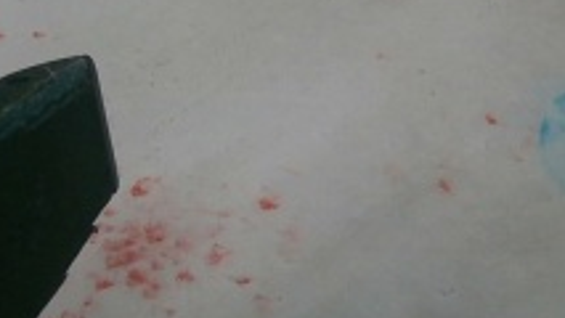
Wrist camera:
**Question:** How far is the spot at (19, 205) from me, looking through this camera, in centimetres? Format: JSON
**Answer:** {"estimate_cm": 7.0}

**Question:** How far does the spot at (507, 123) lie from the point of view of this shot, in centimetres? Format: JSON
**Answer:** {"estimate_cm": 16.2}

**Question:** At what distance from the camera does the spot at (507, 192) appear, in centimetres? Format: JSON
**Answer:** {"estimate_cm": 14.7}

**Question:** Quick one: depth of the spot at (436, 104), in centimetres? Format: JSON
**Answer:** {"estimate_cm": 16.8}

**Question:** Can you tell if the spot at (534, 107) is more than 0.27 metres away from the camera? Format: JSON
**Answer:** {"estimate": false}

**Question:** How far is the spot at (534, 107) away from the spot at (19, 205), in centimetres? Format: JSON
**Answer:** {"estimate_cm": 14.3}

